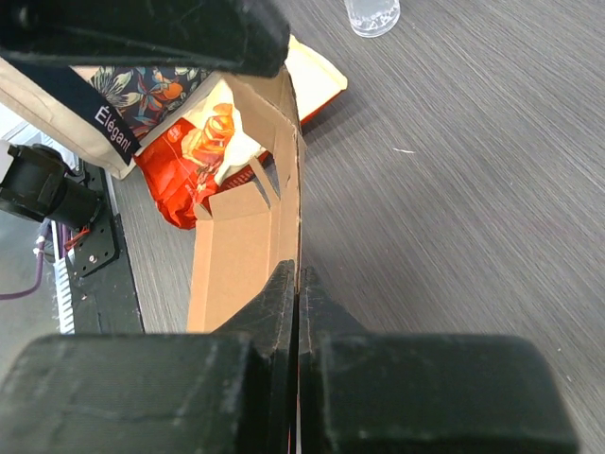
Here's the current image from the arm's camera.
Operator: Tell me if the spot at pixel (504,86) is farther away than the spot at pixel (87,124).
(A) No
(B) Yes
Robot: A
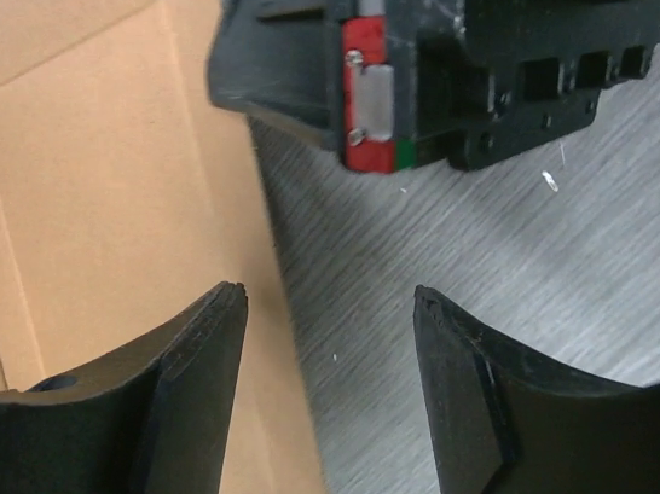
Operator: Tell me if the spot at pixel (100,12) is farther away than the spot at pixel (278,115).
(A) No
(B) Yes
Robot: B
